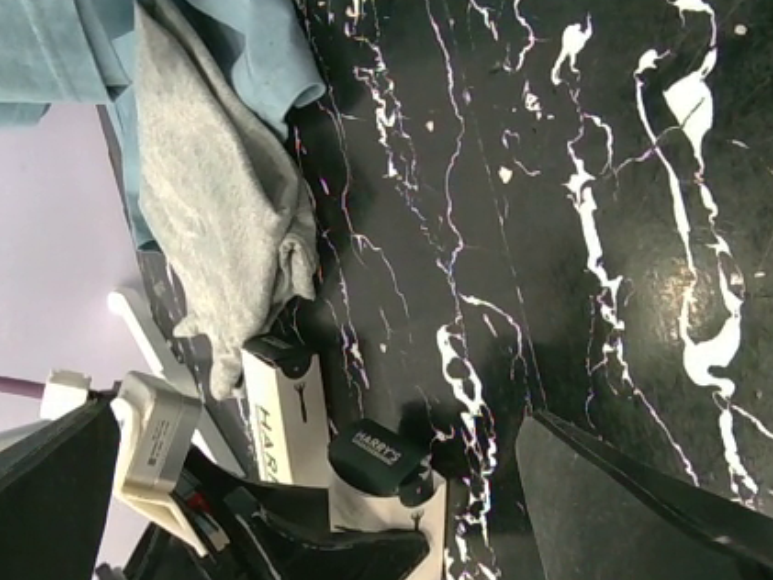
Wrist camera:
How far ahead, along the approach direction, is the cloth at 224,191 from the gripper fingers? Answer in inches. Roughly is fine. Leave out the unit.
11
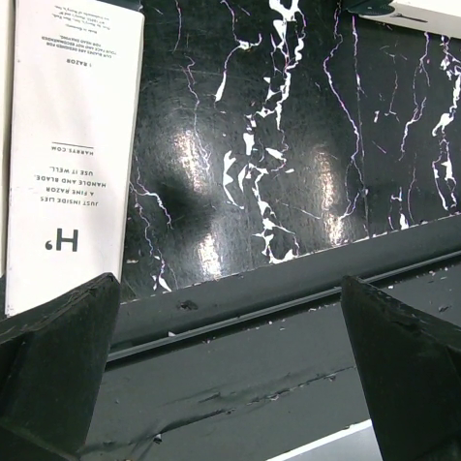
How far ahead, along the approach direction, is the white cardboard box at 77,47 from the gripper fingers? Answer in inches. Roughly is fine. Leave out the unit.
4
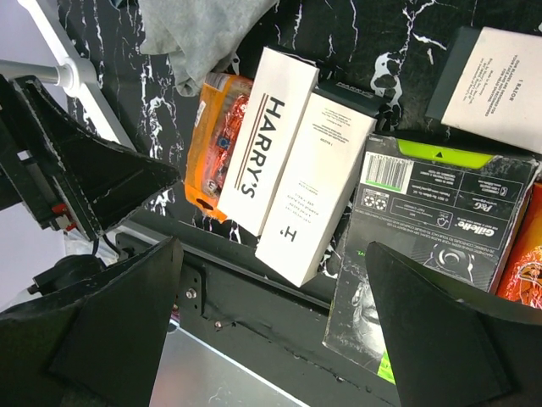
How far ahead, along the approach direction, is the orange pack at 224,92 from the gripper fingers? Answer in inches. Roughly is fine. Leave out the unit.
8
